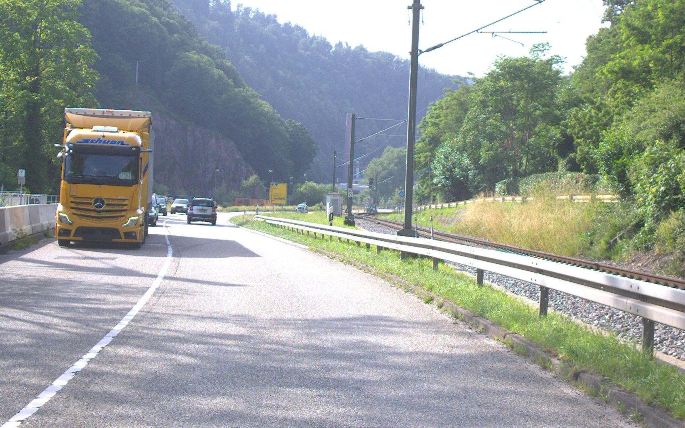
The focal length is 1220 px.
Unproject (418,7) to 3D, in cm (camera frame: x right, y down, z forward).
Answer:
(223, -574, 3495)

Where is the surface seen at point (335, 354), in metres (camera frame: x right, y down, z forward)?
(-0.04, 1.43, 12.15)

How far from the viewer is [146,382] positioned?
33.5 feet

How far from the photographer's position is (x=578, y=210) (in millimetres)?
44249

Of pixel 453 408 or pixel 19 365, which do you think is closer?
pixel 453 408

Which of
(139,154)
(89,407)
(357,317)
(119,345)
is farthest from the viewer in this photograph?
(139,154)

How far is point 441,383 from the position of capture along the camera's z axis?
34.0ft

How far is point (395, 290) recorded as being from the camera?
20.7m

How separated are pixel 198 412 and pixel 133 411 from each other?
46cm

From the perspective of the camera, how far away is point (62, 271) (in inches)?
939

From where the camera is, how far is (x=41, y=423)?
8.28m

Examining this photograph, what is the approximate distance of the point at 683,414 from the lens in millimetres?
8058

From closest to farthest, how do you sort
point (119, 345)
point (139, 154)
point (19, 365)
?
point (19, 365) → point (119, 345) → point (139, 154)

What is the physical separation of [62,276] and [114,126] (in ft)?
47.8

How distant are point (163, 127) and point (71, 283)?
18.0 meters

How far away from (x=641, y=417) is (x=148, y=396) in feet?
12.2

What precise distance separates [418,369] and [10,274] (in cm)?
1344

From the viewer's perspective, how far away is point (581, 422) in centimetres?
861

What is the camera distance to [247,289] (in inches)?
804

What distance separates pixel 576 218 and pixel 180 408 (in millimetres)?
33555

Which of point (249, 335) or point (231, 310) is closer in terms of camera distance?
point (249, 335)

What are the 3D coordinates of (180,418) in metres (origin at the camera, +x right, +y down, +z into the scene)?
(-1.12, 1.46, 8.60)

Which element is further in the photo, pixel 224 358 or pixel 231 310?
pixel 231 310
